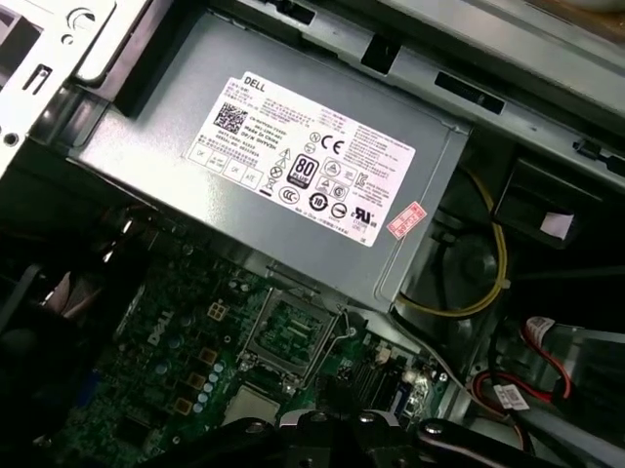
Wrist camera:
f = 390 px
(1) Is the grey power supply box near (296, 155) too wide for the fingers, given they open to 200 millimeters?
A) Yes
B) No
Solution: B)
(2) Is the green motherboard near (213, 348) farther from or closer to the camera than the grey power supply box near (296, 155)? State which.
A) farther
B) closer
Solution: A)
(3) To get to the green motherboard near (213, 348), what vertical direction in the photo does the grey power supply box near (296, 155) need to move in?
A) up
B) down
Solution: B)
